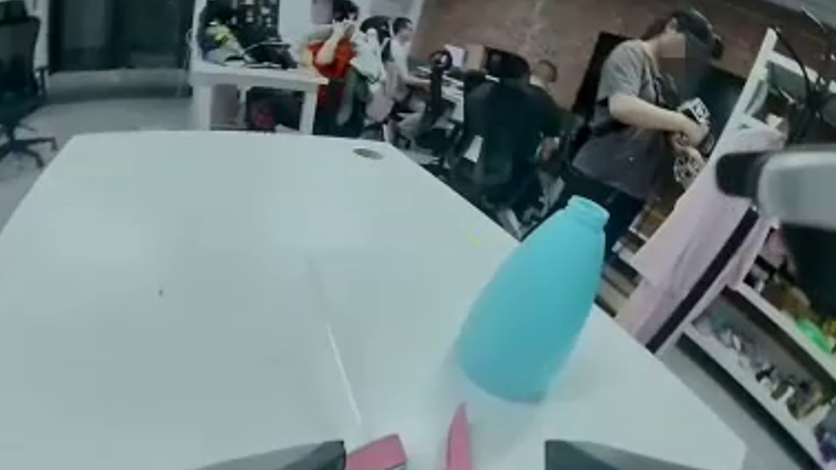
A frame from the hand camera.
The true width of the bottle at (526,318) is 6.5 cm.
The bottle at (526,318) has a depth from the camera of 20.7 cm.
